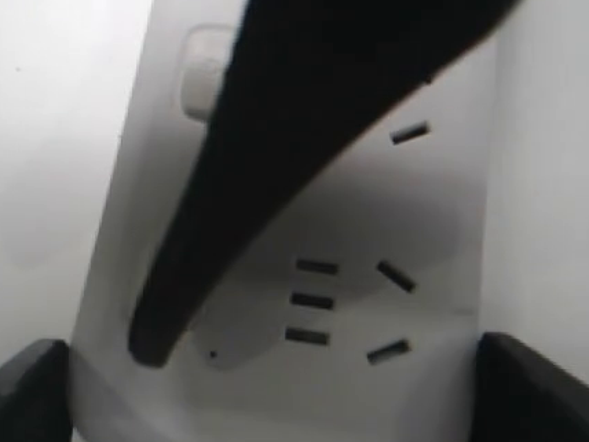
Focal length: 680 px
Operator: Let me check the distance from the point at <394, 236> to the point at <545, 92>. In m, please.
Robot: About 0.072m, straight-line.
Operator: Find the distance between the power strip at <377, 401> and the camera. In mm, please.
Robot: I'd say 114mm.
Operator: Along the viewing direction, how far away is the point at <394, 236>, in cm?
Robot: Depth: 12.3cm.
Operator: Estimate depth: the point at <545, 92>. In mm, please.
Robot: Looks like 170mm.
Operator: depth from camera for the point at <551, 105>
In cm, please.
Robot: 16.9cm, roughly.
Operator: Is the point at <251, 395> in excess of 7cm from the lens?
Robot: Yes
